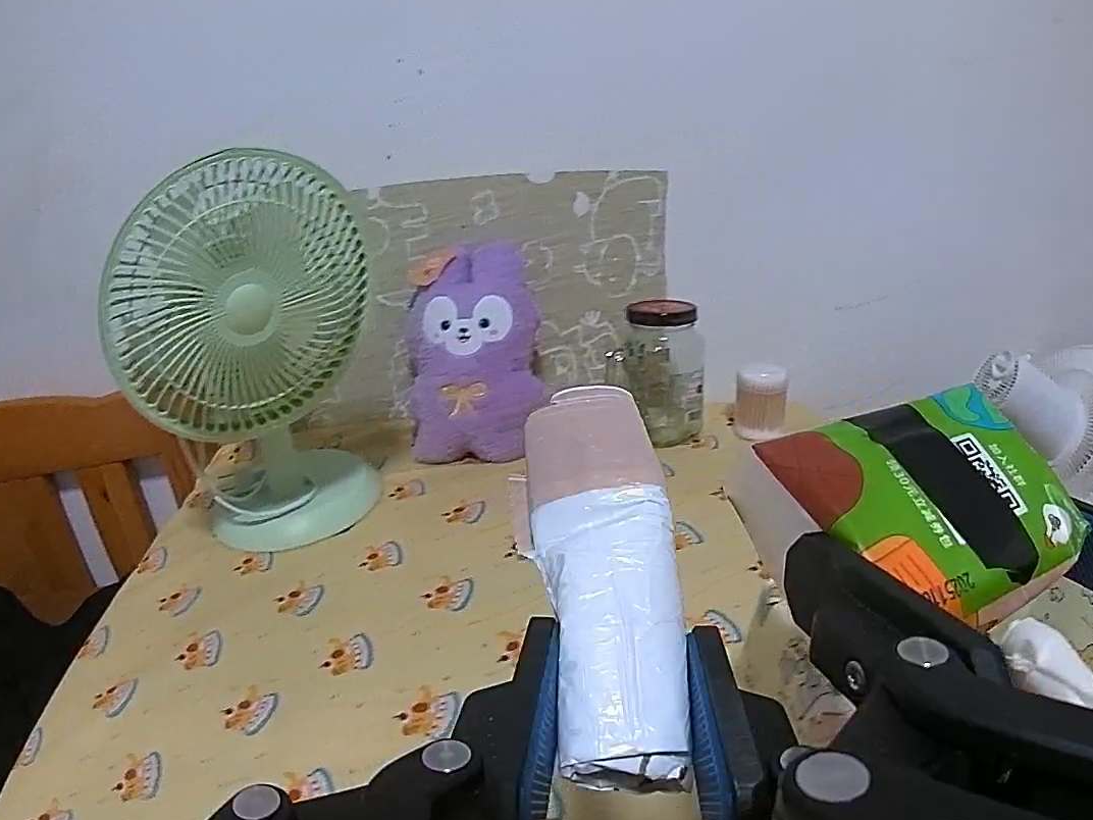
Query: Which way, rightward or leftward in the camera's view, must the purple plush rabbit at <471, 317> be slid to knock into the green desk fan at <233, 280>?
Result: leftward
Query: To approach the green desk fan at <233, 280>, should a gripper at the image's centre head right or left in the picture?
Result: left
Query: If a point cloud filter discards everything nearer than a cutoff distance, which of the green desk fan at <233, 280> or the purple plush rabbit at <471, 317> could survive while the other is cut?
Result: the purple plush rabbit
